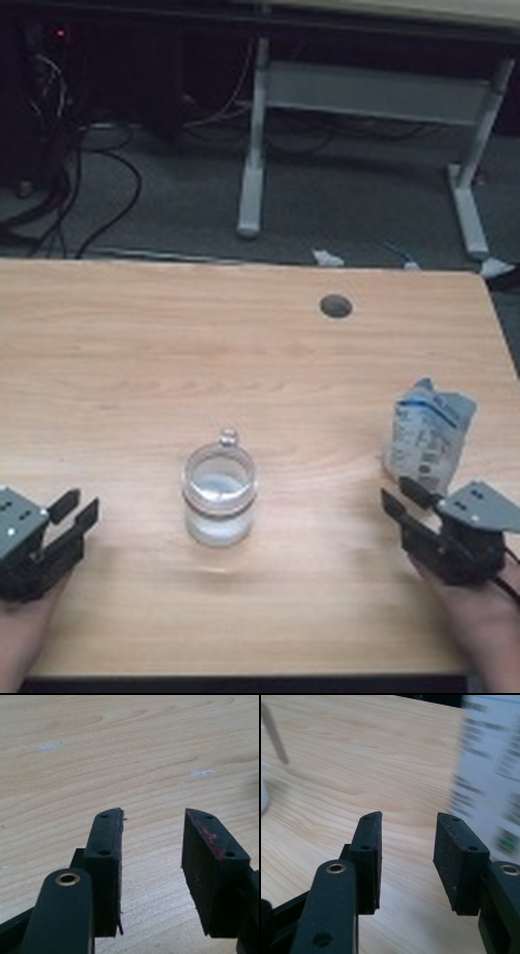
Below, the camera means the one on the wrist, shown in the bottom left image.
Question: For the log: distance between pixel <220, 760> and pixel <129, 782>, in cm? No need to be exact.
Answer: Somewhere around 8 cm.

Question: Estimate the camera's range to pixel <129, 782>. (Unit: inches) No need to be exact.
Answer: About 8 in from the camera.

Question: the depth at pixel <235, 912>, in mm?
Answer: That's 77 mm.

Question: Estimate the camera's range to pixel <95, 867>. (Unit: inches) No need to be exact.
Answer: Pixel <95, 867> sits about 3 in away.

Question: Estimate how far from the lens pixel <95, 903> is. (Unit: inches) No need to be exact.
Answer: About 3 in from the camera.

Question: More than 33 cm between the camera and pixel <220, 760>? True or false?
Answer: False.

